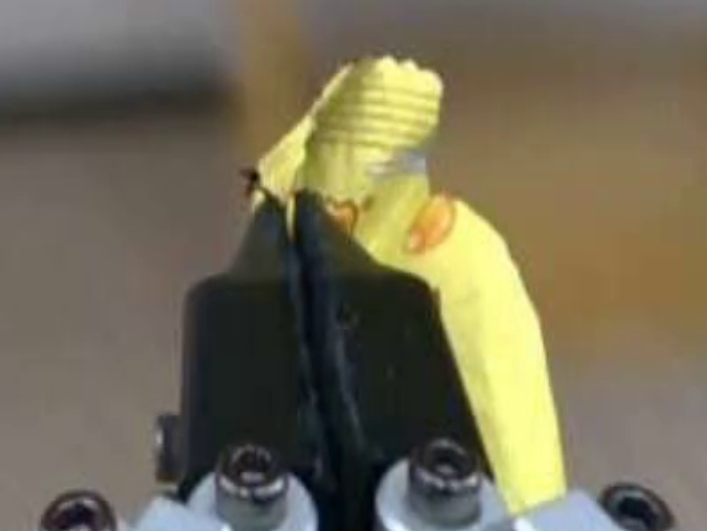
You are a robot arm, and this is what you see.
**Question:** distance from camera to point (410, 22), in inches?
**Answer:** Its depth is about 43.8 inches.

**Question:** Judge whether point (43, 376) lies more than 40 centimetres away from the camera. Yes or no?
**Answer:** Yes

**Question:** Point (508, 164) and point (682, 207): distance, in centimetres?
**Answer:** Best guess: 14.6 centimetres.

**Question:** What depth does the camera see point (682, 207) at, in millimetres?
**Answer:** The depth is 785 millimetres.

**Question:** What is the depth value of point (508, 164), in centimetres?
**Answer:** Point (508, 164) sits about 82.4 centimetres away.

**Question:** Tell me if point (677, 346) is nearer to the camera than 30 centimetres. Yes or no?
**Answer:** No

